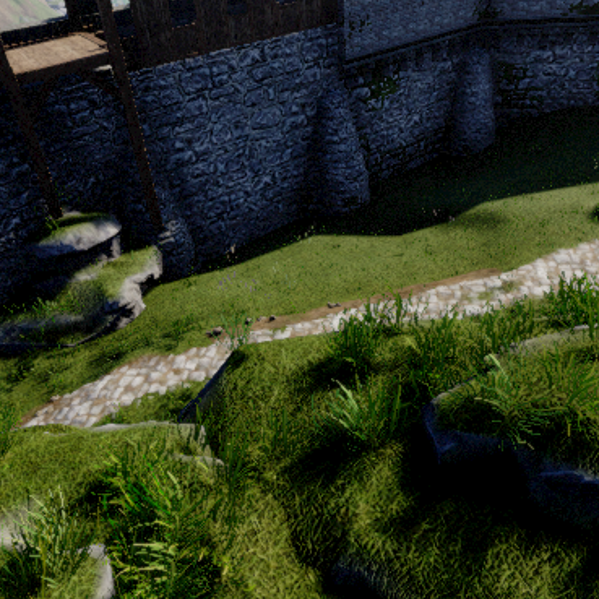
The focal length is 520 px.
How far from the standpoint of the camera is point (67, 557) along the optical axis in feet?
14.7

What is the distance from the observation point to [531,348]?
252 inches

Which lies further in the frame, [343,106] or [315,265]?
[343,106]

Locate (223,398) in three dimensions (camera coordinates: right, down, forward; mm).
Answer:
(-983, 1211, 6700)

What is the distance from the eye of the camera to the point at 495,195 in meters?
20.7

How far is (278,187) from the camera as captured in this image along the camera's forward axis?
2136 centimetres

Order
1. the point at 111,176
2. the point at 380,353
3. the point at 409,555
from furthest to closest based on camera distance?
the point at 111,176
the point at 380,353
the point at 409,555

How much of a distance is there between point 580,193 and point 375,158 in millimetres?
8761

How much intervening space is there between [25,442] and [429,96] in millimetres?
22852

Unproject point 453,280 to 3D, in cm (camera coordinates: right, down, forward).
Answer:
(459, -68, 1598)

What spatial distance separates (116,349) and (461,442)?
11.4m

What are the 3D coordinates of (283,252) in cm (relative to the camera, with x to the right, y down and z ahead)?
(-68, -191, 2010)

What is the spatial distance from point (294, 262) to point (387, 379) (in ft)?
42.6

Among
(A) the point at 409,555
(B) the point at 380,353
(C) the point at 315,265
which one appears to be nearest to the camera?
(A) the point at 409,555

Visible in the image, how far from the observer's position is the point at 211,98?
17453mm

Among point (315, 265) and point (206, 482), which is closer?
point (206, 482)

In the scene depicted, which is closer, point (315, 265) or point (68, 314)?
point (68, 314)

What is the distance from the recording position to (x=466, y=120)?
80.9 feet

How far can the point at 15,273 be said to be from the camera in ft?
49.3

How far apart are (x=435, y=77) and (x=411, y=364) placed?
20.6 metres

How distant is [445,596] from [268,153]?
17686mm

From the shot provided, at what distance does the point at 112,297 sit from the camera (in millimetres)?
15400

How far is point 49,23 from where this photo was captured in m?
16.2
